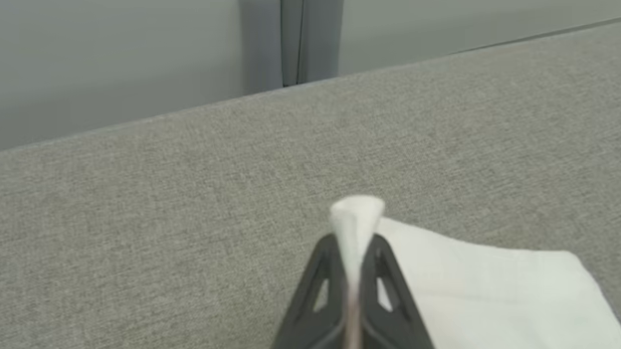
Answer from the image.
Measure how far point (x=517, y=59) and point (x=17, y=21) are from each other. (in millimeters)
roughly 391 millimeters
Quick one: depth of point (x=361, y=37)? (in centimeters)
roughly 58.5 centimeters
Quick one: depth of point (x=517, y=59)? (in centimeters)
roughly 27.8 centimeters
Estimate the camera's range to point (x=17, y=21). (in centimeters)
roughly 41.8 centimeters
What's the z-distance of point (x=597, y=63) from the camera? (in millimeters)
roughly 272 millimeters
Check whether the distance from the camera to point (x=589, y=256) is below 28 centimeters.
yes
